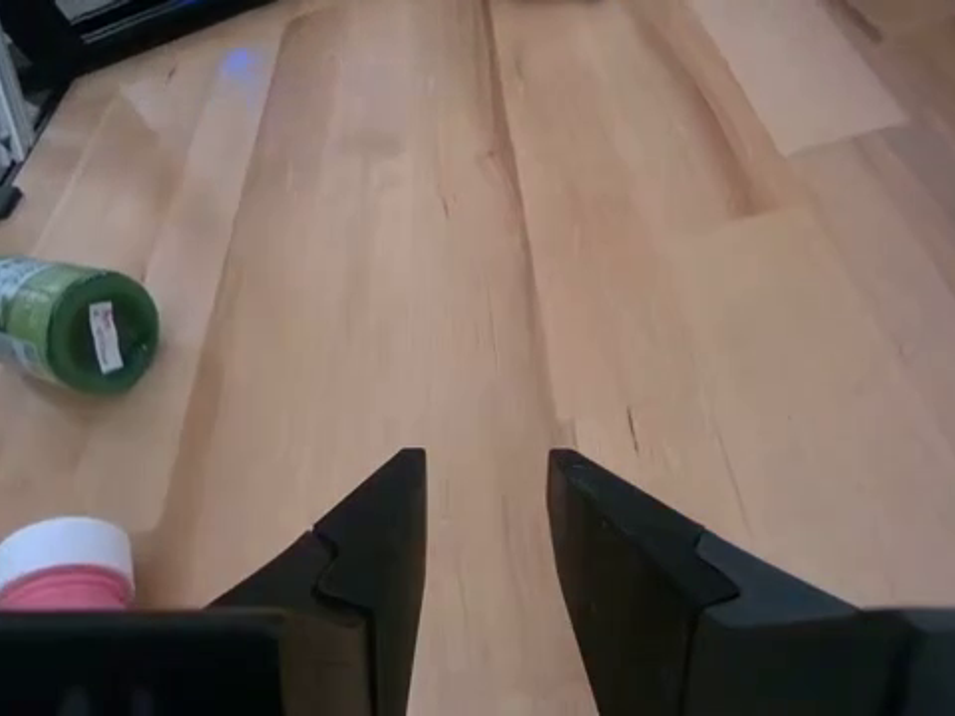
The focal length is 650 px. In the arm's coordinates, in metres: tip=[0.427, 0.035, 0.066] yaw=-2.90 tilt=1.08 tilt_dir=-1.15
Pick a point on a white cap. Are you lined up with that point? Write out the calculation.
White cap: pixel (64, 539)
Spot straight below the gripper: (566, 610)
Gap right in the picture ≈ -0.135 m
Gap up in the picture ≈ 0.023 m
Picture right, in the arm's axes = (cos(yaw), sin(yaw)) = (cos(-2.90), sin(-2.90)) = (-0.971, -0.239)
Picture up, in the arm's axes = (-sin(yaw), cos(yaw)) = (0.239, -0.971)
Move = gap right * picture right + gap up * picture up = -0.135 * (-0.971, -0.239) + 0.023 * (0.239, -0.971) = (0.137, 0.010) m
Target = tip + move = (0.427, 0.035) + (0.137, 0.010) = (0.564, 0.045) m
Length of the move = sqrt(0.137^2 + 0.010^2) = 0.137 m
Lined up (within 0.02 m)? 0.137 >= 0.02, so no
